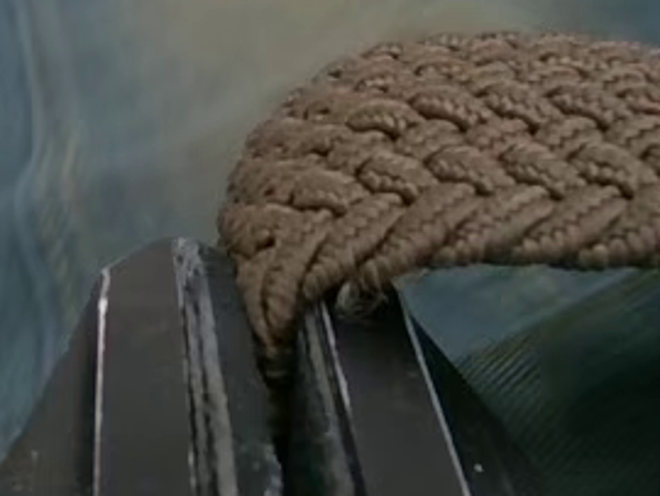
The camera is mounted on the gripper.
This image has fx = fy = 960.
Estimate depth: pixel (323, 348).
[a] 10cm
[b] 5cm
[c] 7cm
c
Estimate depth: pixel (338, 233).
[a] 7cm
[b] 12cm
a
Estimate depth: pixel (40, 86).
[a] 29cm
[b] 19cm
a
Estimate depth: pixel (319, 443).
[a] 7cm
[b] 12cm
a
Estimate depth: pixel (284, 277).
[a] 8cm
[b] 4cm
a
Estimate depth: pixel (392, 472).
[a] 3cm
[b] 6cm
b
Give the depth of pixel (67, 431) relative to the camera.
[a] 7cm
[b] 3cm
a
